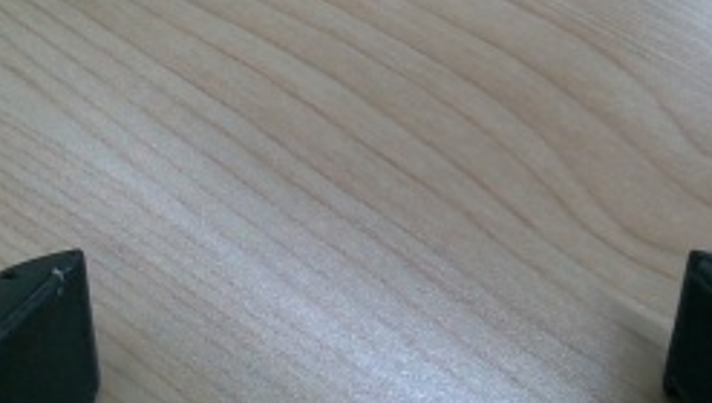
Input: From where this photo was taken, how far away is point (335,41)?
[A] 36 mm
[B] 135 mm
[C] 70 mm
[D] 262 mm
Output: [B]
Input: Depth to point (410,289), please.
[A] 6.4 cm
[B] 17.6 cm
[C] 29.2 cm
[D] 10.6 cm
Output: [D]
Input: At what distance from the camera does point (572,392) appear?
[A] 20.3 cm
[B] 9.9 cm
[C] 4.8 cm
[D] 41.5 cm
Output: [B]
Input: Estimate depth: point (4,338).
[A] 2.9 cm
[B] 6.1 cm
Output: [B]
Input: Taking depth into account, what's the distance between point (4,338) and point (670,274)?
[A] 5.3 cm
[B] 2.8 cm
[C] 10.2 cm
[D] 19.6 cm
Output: [C]
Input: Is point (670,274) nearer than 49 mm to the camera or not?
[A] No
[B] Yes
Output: [A]
